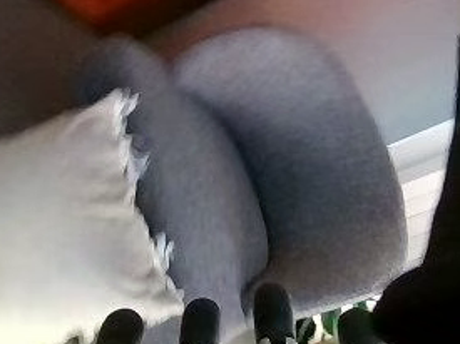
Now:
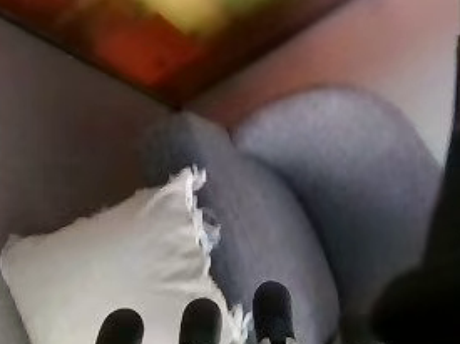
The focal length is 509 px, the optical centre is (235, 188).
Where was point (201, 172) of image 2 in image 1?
[132, 97]
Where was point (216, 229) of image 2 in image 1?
[144, 158]
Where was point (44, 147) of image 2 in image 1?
out of view
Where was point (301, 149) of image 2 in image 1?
[242, 91]
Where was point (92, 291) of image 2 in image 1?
[9, 213]
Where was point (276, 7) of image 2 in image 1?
out of view
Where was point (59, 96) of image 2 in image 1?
out of view
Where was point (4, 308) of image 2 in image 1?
out of view
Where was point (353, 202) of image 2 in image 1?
[290, 150]
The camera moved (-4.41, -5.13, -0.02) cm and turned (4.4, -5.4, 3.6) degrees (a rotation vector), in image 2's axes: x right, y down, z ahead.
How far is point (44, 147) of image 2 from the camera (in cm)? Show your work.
In image 1: out of view, so can't triangulate
Depth by eye ≈ 121.9 cm
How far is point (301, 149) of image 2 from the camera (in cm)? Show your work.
In image 1: (242, 91)
Lens distortion: small
Without the rotation = (242, 91) rotated by (-4.4, 5.4, -3.6) degrees = (285, 129)
Shift in y = 129 - 149 = -20 px
Pixels from centre = 129 - 188 = -59 px
Depth = (focal length × move down - pixels from centre × move ahead) / shift = (509 × (-5.13) - (-59) × (-0.02)) / (-20) = (-2611.17 - 1.18) / (-20) = -2612.35 / (-20) = 130.6 cm
